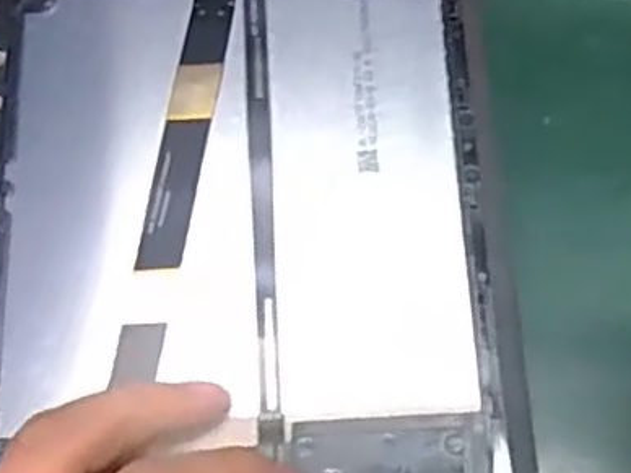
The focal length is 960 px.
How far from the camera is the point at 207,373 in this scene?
276 millimetres

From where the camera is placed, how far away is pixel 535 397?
0.300 m

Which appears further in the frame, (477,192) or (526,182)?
(526,182)

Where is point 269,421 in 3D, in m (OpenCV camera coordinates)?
(-0.012, 0.050, 0.267)

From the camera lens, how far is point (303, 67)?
0.959 ft

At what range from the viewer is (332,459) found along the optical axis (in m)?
0.261

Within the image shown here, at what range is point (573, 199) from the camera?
311mm

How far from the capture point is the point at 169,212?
285 mm

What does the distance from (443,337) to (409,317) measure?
0.036 feet

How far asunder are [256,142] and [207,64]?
0.031 metres

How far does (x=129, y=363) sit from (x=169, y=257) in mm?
32

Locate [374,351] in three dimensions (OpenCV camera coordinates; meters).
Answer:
(0.017, 0.032, 0.277)

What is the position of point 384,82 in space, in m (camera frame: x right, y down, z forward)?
(0.021, -0.047, 0.292)

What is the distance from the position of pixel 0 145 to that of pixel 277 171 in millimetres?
86

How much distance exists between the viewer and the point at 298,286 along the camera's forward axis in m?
0.280

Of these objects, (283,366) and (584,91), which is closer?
(283,366)

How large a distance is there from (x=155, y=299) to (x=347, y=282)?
0.055 metres

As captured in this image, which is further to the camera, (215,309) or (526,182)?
(526,182)

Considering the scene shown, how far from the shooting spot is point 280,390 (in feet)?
0.888

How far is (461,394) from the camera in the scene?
27.2 cm

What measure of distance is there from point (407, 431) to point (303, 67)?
4.39 inches
